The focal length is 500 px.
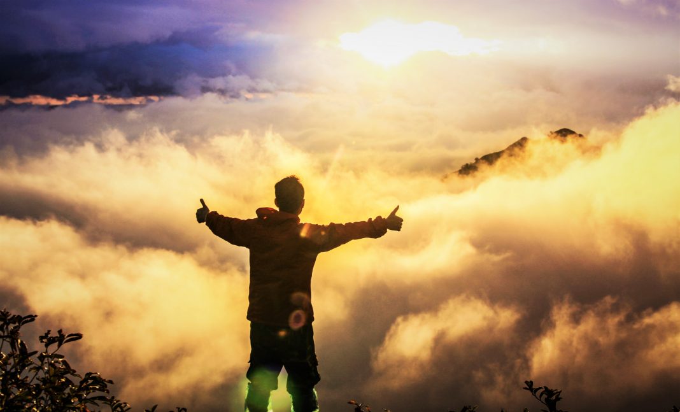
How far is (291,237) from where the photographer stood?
593cm

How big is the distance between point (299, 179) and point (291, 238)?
75 centimetres

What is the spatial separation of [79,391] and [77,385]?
0.23 ft

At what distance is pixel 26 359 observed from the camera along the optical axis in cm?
474

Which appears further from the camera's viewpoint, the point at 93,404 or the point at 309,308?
the point at 309,308

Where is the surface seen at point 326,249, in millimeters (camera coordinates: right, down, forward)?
(-154, 518, 5918)

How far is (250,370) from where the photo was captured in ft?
20.0

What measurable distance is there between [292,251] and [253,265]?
56 cm

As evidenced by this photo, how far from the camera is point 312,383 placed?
6180 mm

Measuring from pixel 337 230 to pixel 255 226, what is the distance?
1.02 meters

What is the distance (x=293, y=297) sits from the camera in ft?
19.7

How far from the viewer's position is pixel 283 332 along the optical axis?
597 cm

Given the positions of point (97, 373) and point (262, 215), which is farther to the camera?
point (262, 215)

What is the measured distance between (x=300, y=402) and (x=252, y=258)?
1.83 meters

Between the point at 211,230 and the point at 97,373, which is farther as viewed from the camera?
the point at 211,230

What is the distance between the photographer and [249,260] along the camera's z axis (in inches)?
238

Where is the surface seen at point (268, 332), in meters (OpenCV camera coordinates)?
(-0.86, 1.52, 6.02)

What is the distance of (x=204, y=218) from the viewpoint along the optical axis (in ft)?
20.8

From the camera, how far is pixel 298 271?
599 cm

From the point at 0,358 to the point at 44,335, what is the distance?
403mm

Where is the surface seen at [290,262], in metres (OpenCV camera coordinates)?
(-0.59, 0.66, 5.96)
